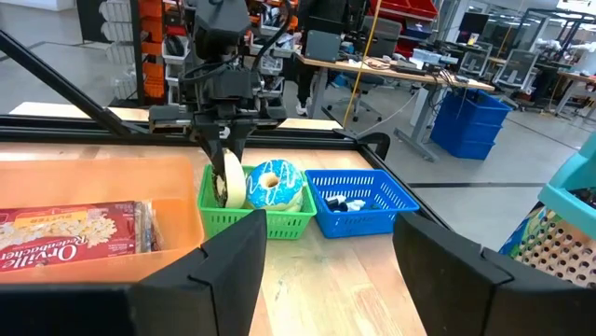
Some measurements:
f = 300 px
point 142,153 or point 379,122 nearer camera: point 142,153
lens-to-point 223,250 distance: 7.3 centimetres
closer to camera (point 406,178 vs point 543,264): point 543,264
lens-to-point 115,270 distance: 27.3 centimetres
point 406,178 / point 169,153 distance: 214.9 centimetres
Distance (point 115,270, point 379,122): 332.1 centimetres
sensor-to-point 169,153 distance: 55.7 centimetres
